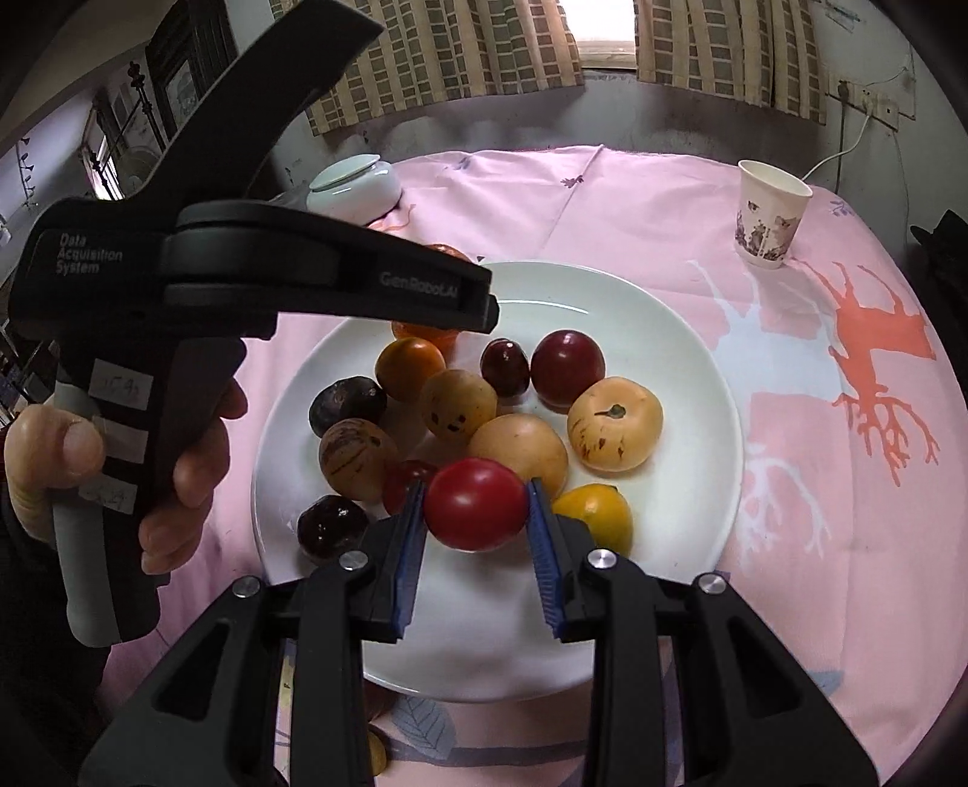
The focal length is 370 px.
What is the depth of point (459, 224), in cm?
38.0
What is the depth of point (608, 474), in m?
0.169
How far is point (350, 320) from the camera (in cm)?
24.6
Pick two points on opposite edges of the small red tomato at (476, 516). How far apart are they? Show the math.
True size ≈ 3.1 cm
Edges: (476, 458), (476, 551)
Size in pixels = 551 − 458 = 93 px
